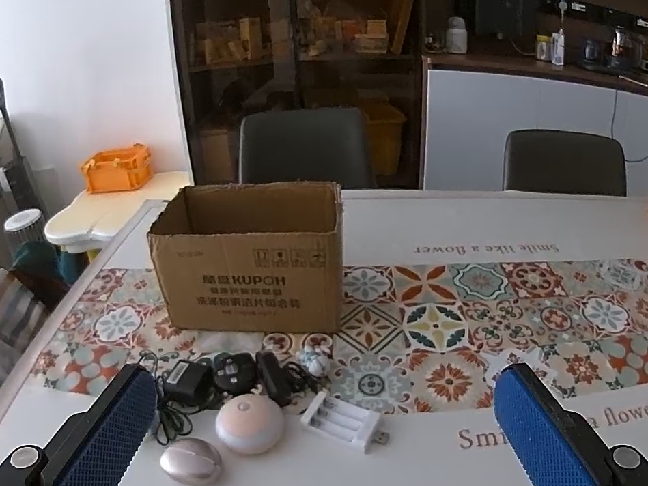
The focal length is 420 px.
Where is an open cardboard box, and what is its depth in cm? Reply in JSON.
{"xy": [249, 271], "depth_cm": 48.6}
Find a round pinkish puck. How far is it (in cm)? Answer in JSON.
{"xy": [249, 424], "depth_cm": 39.0}
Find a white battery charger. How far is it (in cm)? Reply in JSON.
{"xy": [343, 422], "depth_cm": 41.6}
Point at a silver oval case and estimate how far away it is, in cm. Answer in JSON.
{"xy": [192, 463], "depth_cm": 35.4}
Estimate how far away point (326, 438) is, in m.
0.41
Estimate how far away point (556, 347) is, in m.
0.49
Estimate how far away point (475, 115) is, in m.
1.25
